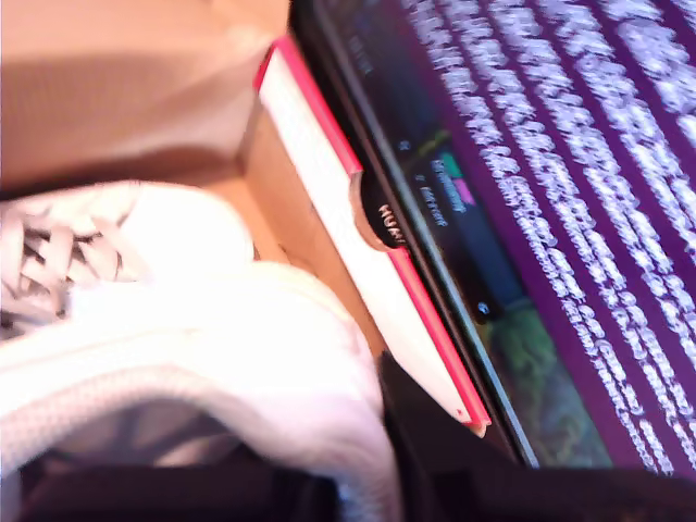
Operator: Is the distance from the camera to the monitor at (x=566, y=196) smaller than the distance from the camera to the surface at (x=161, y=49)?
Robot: yep
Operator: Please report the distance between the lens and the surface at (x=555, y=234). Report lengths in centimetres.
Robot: 18 centimetres
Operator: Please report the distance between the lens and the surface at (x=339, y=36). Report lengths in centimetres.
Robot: 24 centimetres
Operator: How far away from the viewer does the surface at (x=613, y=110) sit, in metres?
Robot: 0.15 metres
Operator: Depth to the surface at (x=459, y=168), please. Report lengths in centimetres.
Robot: 20 centimetres
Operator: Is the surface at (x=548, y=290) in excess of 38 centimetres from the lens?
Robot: nope
